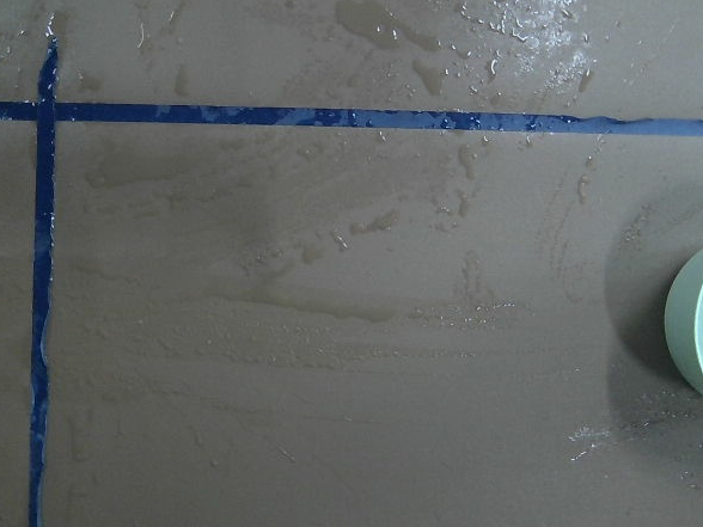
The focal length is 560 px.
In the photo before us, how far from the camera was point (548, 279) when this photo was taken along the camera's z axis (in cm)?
31.9

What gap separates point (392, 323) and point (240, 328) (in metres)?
0.085

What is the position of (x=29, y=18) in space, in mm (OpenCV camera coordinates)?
(-178, -136, 306)

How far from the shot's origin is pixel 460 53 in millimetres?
318

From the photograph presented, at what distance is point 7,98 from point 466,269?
0.272 meters

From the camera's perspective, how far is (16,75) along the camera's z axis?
305 mm

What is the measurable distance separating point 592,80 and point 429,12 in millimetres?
102

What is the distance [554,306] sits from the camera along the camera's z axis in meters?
0.319

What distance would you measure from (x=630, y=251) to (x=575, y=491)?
142 millimetres

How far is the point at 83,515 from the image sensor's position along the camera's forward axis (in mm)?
305

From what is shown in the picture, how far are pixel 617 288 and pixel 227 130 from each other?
0.240m

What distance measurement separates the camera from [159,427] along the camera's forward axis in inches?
12.11

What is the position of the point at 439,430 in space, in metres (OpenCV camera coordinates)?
(0.050, 0.095, 0.315)

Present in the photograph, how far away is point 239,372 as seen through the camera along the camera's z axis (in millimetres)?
310

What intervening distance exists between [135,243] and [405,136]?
6.39 inches

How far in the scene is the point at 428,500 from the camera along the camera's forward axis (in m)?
0.314

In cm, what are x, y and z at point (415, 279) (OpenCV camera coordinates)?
(3.6, 0.9, 31.5)

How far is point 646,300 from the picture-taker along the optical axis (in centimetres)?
32.2
